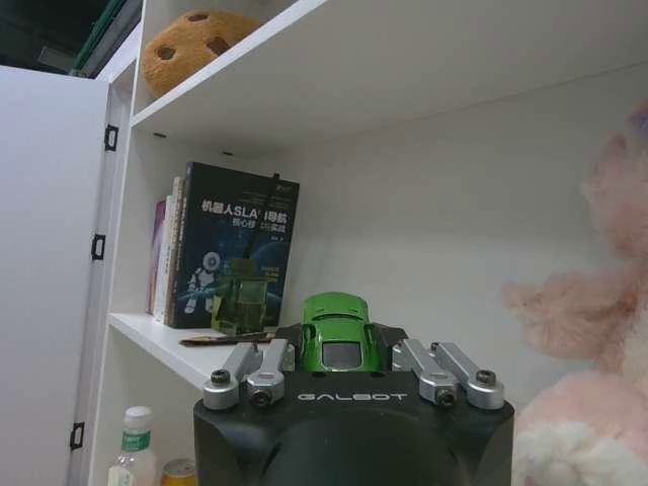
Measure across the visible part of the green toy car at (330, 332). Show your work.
Actual size ≈ 3.4 cm
Edges: (303, 332), (371, 332)
Apparent size = 371 - 303 = 68 px
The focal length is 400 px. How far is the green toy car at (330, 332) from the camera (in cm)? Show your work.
Depth = focal length × actual size / apparent size = 400 × 3.4 / 68 = 20.0 cm
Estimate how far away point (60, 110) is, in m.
1.813
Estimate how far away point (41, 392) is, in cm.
178.7
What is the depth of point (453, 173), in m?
0.475
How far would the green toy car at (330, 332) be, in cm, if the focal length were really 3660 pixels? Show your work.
Depth = focal length × actual size / apparent size = 3660 × 3.4 / 68 = 183.0 cm
